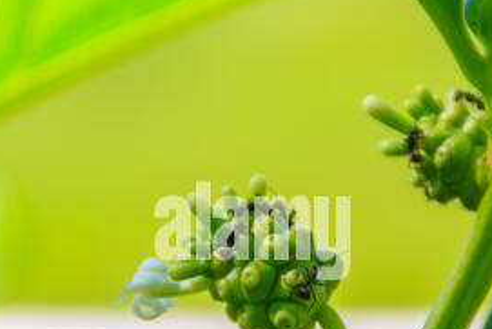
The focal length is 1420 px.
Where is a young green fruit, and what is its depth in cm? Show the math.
Pixel: (260, 264)
Edges: (195, 199), (314, 326)
Size in the image = √((314 - 195)² + (326 - 199)²) = 174 px
Physical size ≈ 2.4 cm
Depth = focal length × physical size / size in the image = 1420 × 2.4 / 174 = 19.6 cm
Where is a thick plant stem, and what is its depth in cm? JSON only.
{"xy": [478, 262], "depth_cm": 18.6}
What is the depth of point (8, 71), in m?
0.193
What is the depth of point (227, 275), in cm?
19.6
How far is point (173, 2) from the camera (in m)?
0.193
